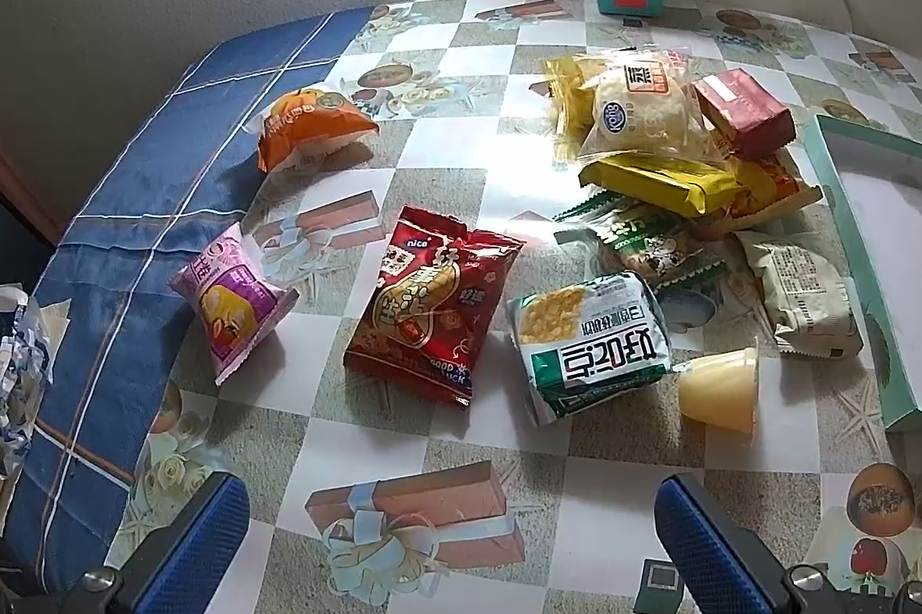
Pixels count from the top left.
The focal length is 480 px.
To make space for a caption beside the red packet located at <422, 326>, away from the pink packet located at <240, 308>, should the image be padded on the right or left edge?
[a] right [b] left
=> [a]
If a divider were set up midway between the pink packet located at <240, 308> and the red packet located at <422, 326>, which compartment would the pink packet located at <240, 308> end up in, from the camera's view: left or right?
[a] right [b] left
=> [b]
